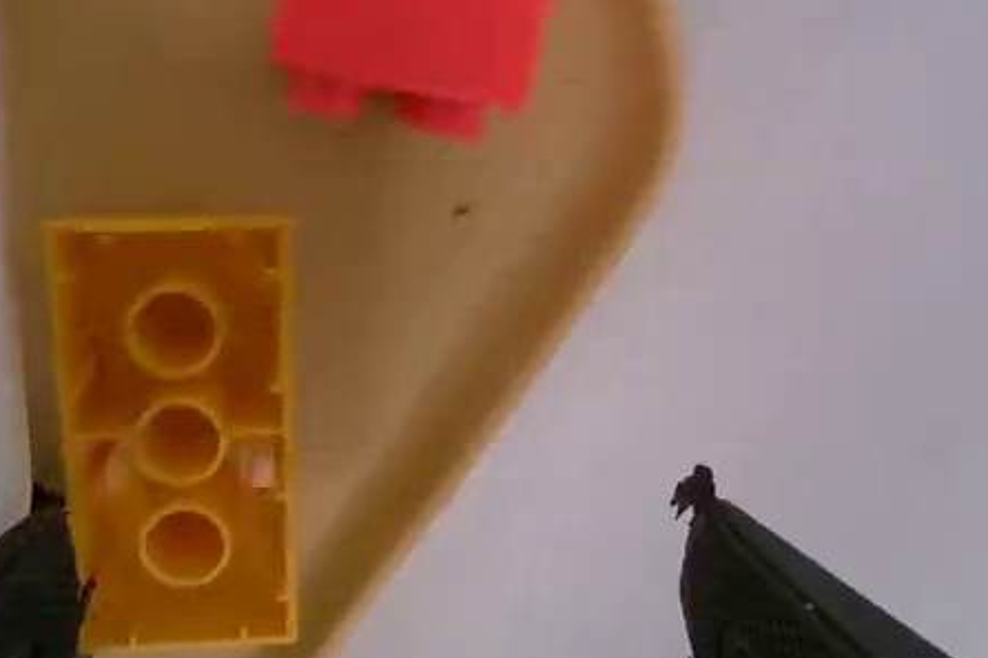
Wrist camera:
Prompt: If a tape measure were stretched from the red brick at (417, 7) to the orange-yellow brick at (180, 430), which way would it unroll in the image, left or right?
Options: left | right
Response: left

Prompt: Splitting the image with a vertical line between the orange-yellow brick at (180, 430) and the red brick at (417, 7), is the orange-yellow brick at (180, 430) in the right or left part?
Options: right | left
Response: left

